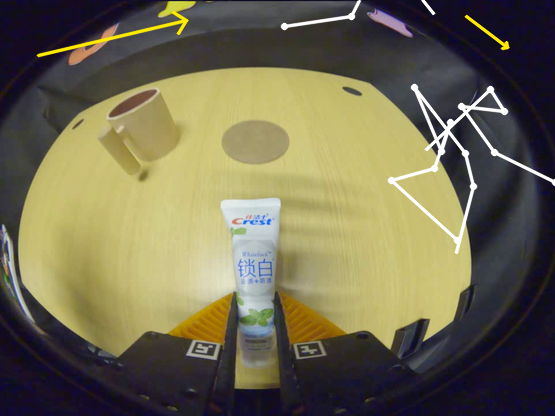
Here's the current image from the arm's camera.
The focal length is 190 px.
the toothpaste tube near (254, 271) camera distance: 12 cm
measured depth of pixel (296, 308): 11 cm
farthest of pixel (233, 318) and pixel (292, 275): pixel (292, 275)
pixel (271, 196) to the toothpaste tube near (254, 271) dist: 11 cm
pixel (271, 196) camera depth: 20 cm
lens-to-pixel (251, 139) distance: 24 cm
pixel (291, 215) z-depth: 20 cm
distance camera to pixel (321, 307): 16 cm
